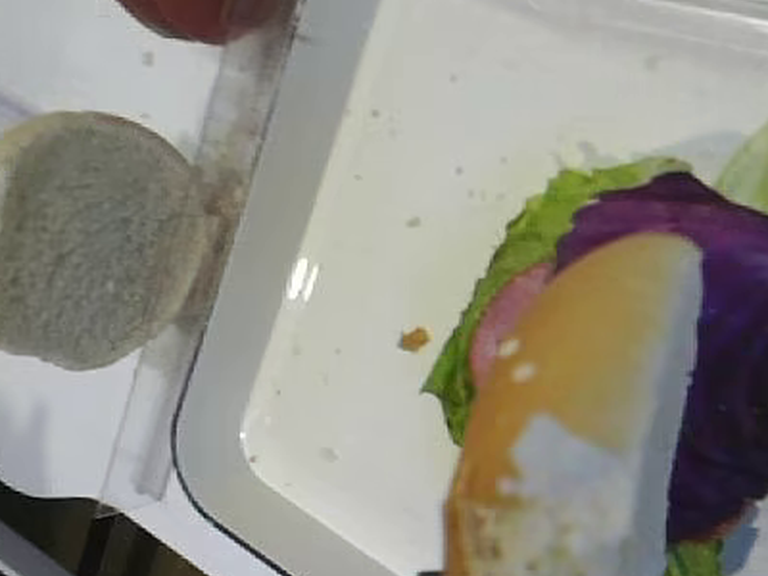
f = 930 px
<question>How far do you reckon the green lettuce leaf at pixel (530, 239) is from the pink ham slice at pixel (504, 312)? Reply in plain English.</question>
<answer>About 0.025 m apart.</answer>
